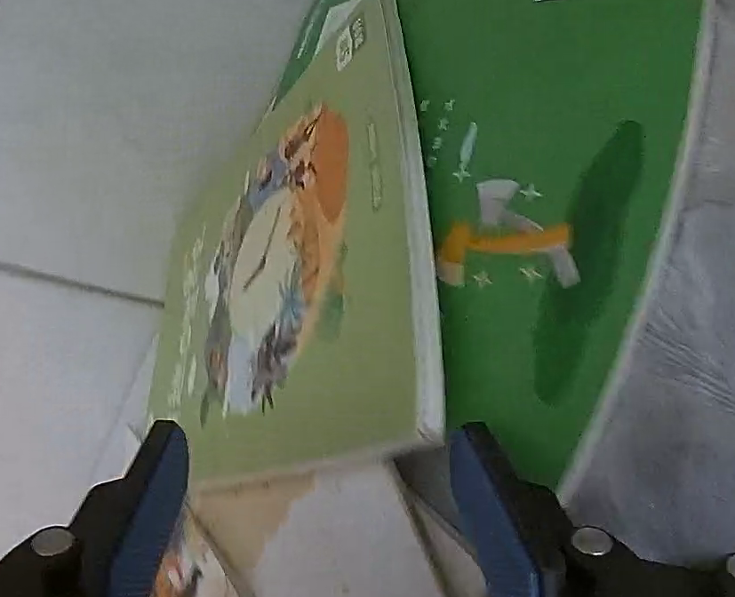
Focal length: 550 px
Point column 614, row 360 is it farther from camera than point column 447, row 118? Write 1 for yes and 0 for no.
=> 0
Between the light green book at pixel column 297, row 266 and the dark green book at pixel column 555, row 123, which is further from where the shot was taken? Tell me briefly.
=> Looks like the light green book.
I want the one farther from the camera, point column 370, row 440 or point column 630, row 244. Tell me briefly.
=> Point column 370, row 440 is the farther one.
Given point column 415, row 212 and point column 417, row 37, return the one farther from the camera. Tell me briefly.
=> Point column 417, row 37, by depth.
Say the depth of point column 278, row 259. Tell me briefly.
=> 20 cm, roughly.
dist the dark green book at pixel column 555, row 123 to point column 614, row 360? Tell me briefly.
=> The distance is about 6 cm.
